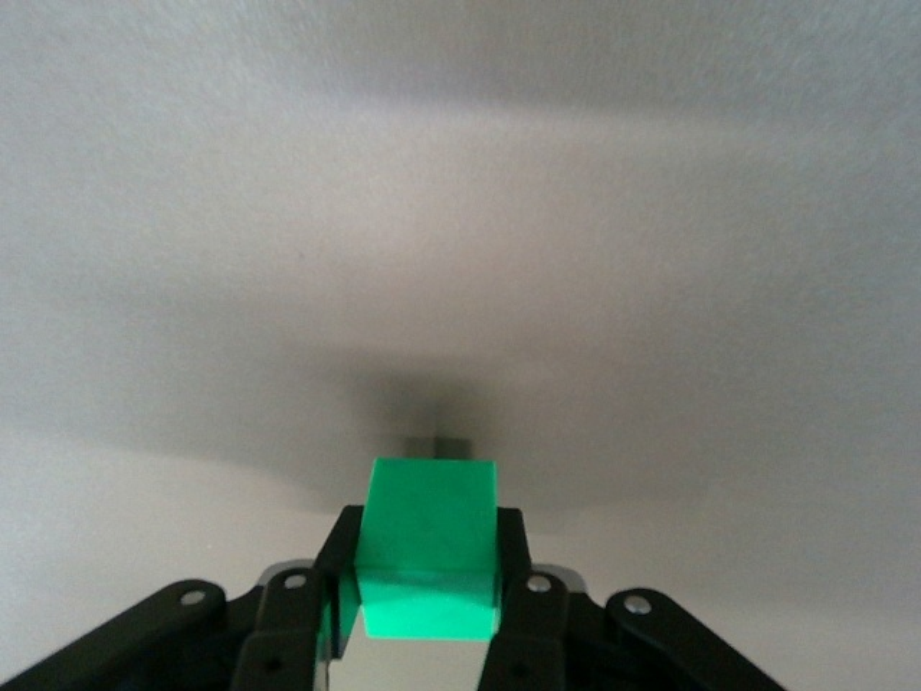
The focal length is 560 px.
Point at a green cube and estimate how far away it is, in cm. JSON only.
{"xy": [430, 547], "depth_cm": 13.5}
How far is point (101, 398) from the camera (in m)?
0.17
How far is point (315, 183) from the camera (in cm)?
12.4
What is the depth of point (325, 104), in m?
0.11
